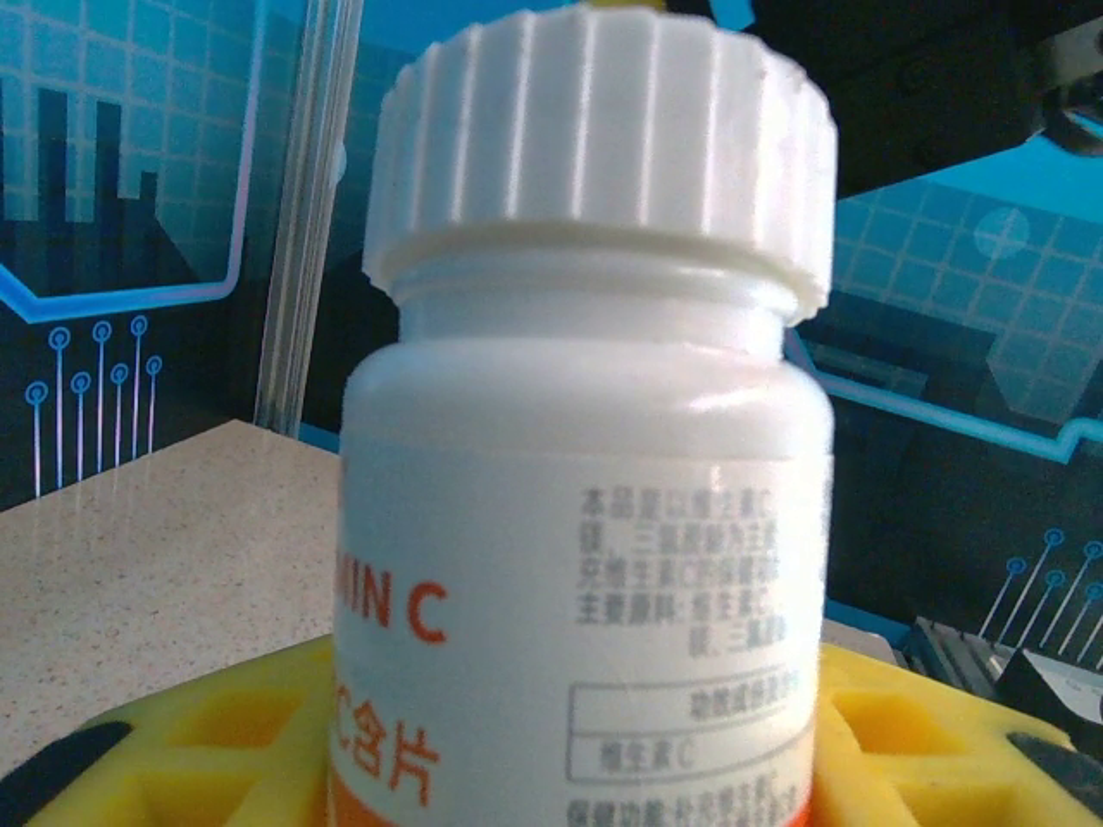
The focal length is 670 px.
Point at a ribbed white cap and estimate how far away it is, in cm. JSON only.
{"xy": [588, 121], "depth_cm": 4.8}
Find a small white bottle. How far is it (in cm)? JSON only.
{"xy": [588, 447], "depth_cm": 4.7}
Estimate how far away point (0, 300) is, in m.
0.443
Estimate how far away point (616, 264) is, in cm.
4.9
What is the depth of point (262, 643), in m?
0.430
